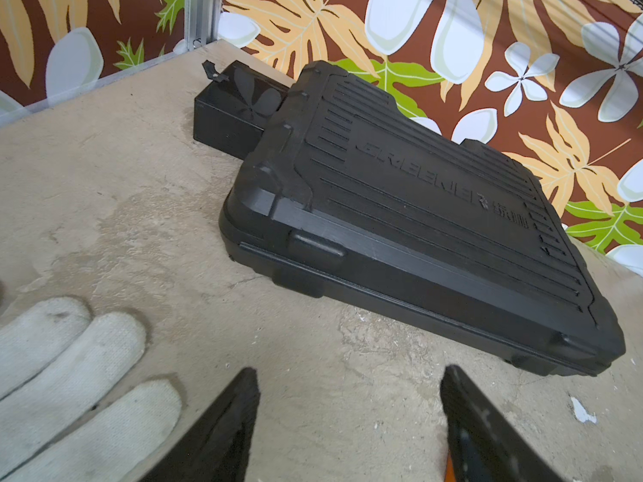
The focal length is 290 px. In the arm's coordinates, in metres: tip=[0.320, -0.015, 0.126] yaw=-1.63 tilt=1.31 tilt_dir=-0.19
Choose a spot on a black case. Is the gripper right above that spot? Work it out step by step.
Black case: pixel (390, 219)
Going straight down, the gripper lands at: (271, 454)
Error right in the picture ≈ 0.047 m
Error up in the picture ≈ 0.128 m
Picture right, in the arm's axes = (cos(yaw), sin(yaw)) = (cos(-1.63), sin(-1.63)) = (-0.059, -0.998)
Picture up, in the arm's axes = (-sin(yaw), cos(yaw)) = (0.998, -0.059)
Move = error right * picture right + error up * picture up = 0.047 * (-0.059, -0.998) + 0.128 * (0.998, -0.059) = (0.125, -0.054) m
Target = tip + move = (0.320, -0.015) + (0.125, -0.054) = (0.445, -0.069) m
Distance to move = sqrt(0.125^2 + (-0.054)^2) = 0.136 m
Lined up (within 0.02 m)? 0.136 >= 0.02, so no
